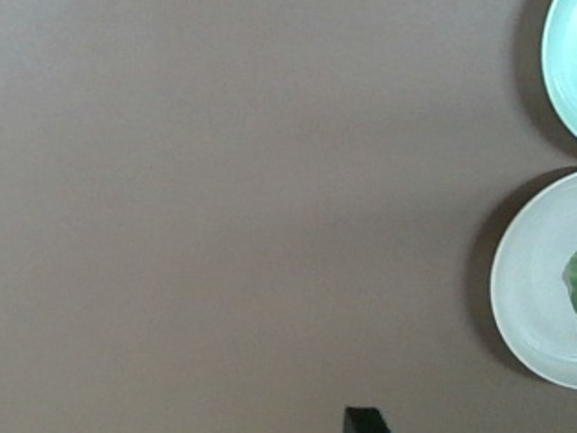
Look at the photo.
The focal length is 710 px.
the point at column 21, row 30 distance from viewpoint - 55 centimeters
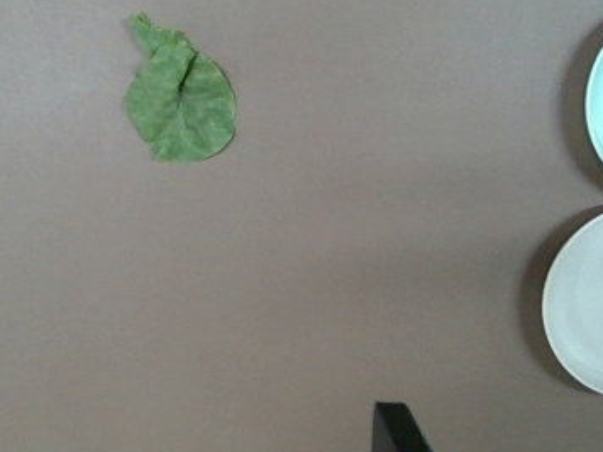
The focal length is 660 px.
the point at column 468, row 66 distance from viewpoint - 64 centimeters
